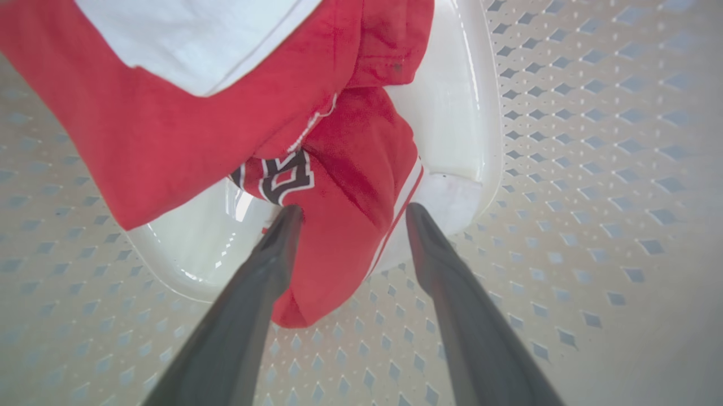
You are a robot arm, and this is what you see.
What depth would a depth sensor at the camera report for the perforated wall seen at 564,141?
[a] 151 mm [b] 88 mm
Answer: a
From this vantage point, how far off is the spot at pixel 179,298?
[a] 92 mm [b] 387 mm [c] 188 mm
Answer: c
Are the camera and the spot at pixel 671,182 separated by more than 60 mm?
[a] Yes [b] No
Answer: a
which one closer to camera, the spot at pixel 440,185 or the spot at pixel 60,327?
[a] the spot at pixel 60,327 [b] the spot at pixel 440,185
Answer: a
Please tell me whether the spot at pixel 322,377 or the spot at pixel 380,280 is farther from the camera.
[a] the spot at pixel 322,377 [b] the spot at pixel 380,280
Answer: b
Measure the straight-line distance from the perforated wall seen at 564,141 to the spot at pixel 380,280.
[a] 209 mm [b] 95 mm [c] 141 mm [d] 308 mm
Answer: c
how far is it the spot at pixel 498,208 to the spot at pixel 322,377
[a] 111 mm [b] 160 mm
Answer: b
